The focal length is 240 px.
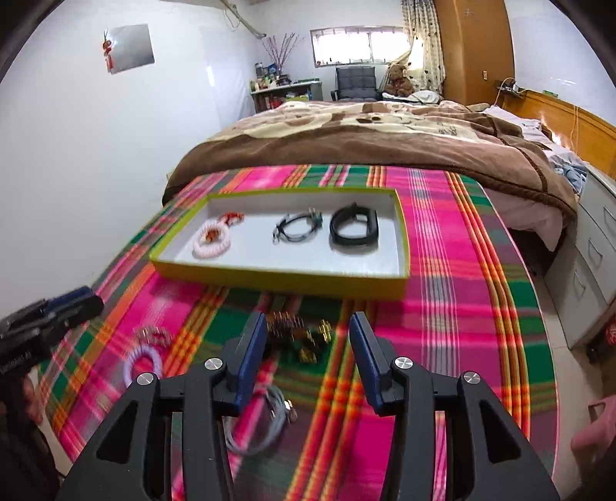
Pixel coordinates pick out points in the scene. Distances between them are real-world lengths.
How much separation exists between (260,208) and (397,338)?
252 millimetres

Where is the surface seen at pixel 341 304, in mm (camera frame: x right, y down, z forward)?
(31, 39, 201)

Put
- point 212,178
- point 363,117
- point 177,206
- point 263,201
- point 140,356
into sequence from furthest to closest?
point 363,117, point 212,178, point 177,206, point 263,201, point 140,356

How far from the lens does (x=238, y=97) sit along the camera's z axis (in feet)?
6.71

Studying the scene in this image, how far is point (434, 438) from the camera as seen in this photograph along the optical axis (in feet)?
0.14

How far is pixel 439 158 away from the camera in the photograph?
598 mm

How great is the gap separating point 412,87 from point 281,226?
2781mm

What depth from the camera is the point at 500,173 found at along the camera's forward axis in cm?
52.5

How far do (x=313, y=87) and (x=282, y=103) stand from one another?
0.42 metres

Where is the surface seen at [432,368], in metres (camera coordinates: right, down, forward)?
(0.094, 0.081, 0.144)

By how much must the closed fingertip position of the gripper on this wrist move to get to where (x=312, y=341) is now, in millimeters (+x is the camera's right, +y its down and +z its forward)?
(4, 24, 37)

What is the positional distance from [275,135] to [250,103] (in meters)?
2.00

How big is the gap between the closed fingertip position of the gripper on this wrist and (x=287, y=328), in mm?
43

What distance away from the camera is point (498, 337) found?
5.67 inches

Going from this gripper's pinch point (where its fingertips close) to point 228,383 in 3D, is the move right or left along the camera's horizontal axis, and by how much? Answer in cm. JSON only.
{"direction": "left", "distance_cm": 2.7}

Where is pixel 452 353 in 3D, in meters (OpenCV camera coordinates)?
(0.114, 0.073, 0.148)

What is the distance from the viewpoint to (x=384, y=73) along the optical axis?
1986mm

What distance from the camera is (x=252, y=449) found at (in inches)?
4.67

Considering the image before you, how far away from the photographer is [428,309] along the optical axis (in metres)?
0.18

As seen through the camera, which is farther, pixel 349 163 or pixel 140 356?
pixel 349 163

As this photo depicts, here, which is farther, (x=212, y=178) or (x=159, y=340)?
(x=212, y=178)

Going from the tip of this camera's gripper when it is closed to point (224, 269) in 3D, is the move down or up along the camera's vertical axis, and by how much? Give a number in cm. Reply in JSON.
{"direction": "up", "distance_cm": 2.7}

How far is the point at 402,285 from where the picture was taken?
0.18 metres

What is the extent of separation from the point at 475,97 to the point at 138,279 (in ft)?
8.06

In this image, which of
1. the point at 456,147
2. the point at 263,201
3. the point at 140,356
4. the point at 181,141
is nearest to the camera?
the point at 140,356

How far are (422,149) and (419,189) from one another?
44.2 cm

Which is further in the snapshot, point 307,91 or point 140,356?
point 307,91
